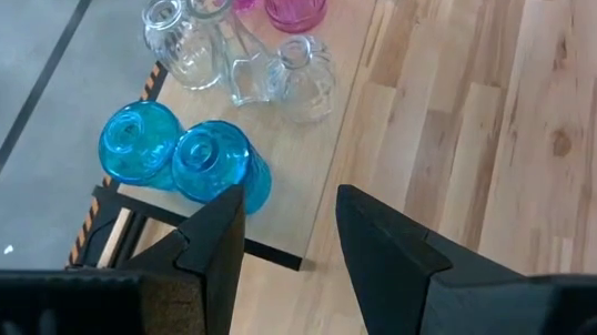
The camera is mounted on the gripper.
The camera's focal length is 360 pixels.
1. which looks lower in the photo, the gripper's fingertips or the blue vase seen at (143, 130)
The gripper's fingertips
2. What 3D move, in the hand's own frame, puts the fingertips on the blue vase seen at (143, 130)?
4.0 inches left, then 1.3 inches down, then 6.4 inches forward
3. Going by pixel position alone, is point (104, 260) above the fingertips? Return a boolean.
False
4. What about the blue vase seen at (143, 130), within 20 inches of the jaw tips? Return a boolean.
True
